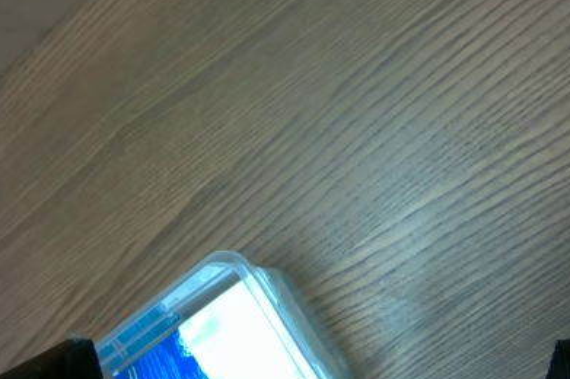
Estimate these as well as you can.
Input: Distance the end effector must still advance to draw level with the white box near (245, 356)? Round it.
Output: 7 inches
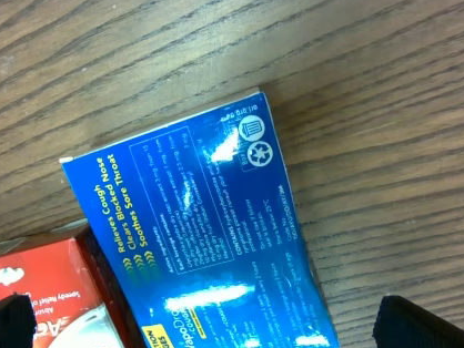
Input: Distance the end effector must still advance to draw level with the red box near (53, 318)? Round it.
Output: 2 inches
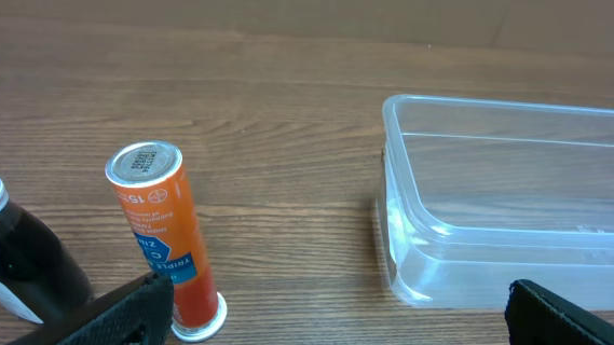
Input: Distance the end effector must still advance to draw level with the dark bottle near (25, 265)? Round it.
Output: 2 inches
